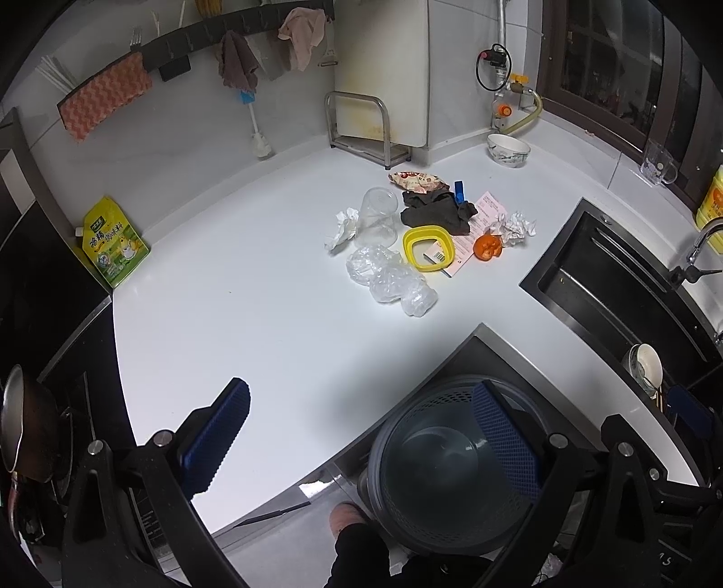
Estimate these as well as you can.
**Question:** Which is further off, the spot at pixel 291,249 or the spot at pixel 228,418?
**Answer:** The spot at pixel 291,249.

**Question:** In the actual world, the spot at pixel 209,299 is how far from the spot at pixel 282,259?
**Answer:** Roughly 13 cm.

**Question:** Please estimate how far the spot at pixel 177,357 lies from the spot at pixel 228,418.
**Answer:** Roughly 33 cm.

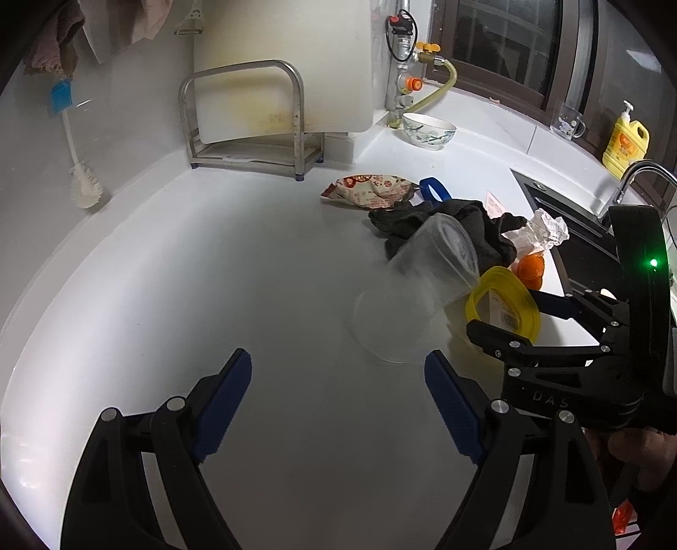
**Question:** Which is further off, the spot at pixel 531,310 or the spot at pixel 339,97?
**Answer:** The spot at pixel 339,97.

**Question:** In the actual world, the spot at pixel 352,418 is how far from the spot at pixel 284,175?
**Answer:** Roughly 31 cm.

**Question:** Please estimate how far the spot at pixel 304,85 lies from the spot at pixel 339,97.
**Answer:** Roughly 5 cm.

